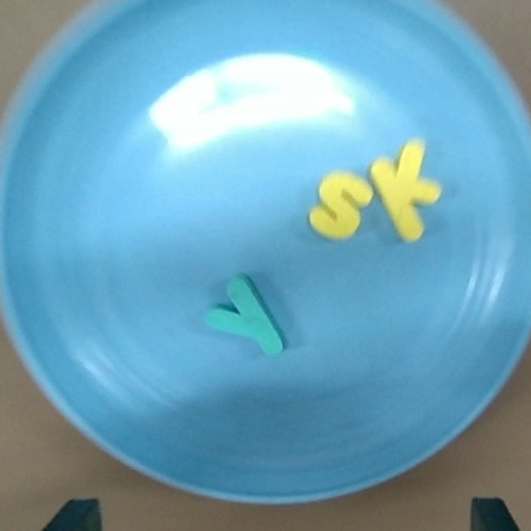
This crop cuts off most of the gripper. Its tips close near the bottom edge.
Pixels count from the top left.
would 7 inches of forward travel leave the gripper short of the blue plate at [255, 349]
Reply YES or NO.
NO.
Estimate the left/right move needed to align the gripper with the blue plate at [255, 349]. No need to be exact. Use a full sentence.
The side offset from the fingertips to the blue plate at [255, 349] works out to 2 centimeters to the left.
